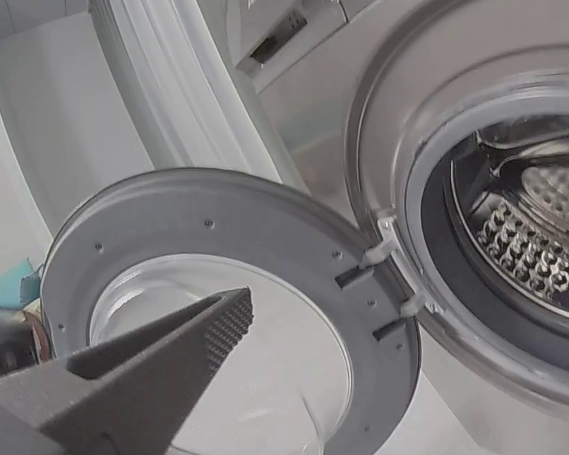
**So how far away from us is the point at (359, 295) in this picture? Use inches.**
15.4 inches

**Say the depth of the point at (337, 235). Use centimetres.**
38.1 centimetres

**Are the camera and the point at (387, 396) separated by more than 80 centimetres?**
no

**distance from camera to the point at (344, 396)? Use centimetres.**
43.5 centimetres

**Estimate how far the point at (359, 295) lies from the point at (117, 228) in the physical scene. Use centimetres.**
25.7 centimetres

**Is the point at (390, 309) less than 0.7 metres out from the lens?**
yes

